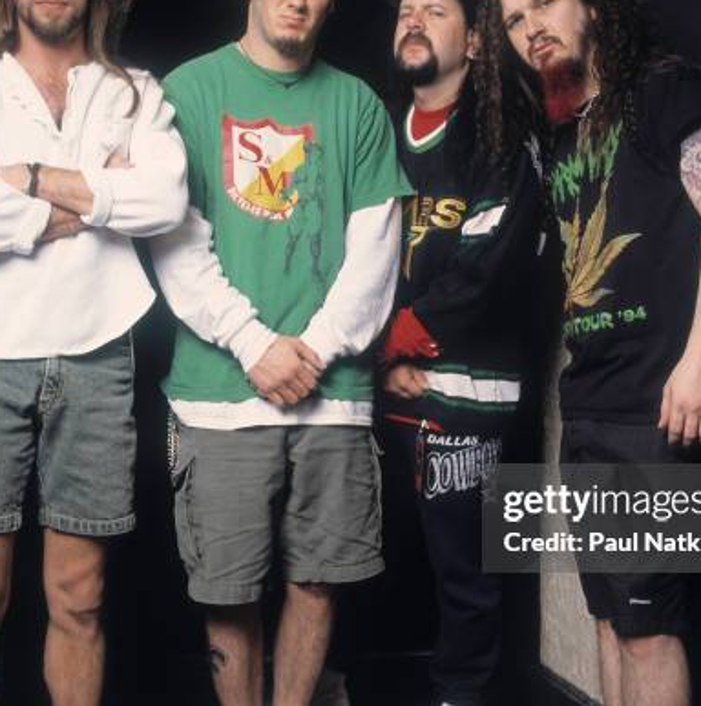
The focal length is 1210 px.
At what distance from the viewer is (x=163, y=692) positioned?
137 inches

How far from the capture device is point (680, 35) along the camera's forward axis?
2.75 metres

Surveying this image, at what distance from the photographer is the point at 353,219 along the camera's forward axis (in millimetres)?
2631

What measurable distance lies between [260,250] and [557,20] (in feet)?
2.54

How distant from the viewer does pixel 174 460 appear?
2.62 metres

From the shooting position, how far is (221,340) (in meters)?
2.51

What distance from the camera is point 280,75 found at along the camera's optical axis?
8.60 feet

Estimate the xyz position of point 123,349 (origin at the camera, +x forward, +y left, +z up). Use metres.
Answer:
(2.45, 0.46, 0.01)

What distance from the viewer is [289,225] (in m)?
2.58

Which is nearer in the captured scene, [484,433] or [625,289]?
[625,289]

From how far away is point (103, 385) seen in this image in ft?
7.90

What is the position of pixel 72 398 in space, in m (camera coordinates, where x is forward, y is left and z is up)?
(2.38, 0.54, -0.09)

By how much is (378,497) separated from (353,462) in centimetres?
12

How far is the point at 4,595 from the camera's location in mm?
2380

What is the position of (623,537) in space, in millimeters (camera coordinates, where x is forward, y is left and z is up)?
(2256, -510, -345)

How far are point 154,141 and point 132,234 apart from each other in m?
0.19

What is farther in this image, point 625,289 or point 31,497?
point 31,497

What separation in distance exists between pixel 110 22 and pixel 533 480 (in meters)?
1.53

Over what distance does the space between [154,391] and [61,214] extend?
45.0 inches

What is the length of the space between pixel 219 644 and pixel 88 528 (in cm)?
42

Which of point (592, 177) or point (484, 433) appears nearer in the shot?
point (592, 177)
